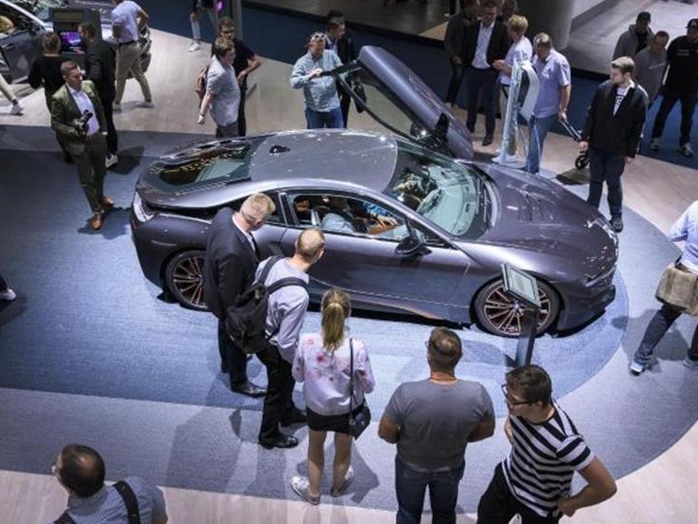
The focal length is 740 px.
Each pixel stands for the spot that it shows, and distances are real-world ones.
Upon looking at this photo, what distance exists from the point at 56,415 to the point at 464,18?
6.15 meters

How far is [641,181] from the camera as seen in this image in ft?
27.0

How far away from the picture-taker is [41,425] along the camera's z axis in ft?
16.6

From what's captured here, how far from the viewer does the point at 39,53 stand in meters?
10.1

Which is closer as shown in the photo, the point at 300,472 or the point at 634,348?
the point at 300,472

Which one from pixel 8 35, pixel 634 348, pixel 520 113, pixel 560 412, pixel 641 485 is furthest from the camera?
pixel 8 35

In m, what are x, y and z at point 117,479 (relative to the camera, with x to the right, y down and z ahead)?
(-1.45, 1.36, 4.74)

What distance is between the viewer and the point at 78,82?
21.6 ft

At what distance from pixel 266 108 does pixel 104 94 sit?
2365 millimetres

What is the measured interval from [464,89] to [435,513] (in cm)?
768

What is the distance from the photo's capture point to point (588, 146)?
7.02 m

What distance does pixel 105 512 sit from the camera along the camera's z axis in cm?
296

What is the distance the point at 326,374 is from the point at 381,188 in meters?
1.98

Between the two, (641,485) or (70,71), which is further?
(70,71)

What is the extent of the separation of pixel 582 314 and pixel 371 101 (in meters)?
5.77

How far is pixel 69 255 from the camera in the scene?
6.78 metres

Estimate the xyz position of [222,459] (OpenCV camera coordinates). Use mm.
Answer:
(-817, 1275, 4879)

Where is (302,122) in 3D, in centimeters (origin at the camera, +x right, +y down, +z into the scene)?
(-59, -178, 938)

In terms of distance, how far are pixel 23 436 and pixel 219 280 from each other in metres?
1.74

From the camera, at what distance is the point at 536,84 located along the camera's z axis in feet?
23.9

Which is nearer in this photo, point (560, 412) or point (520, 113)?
point (560, 412)

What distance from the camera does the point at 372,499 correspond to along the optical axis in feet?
15.2

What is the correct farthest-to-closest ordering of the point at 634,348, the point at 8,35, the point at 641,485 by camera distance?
the point at 8,35, the point at 634,348, the point at 641,485
